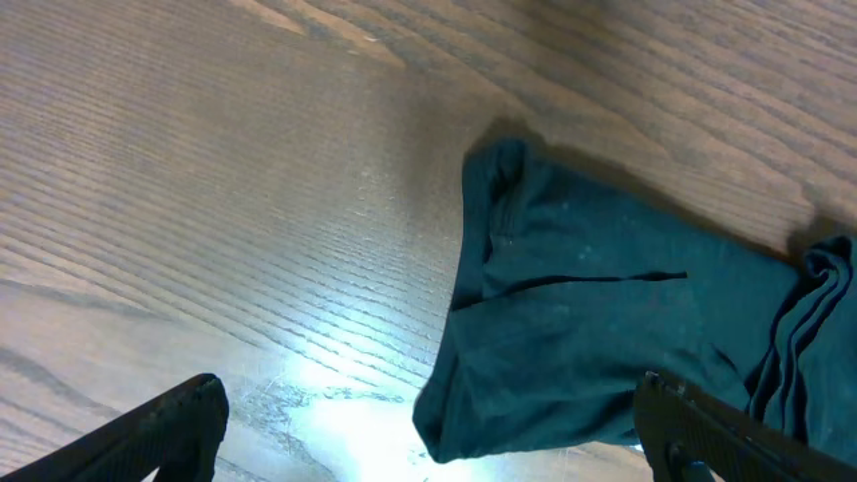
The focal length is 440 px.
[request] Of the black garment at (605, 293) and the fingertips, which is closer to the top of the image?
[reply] the black garment at (605, 293)
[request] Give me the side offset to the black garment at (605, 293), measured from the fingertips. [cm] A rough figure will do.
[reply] right 10
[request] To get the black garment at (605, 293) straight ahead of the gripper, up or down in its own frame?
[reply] down
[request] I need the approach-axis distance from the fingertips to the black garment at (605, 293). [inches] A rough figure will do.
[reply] 5
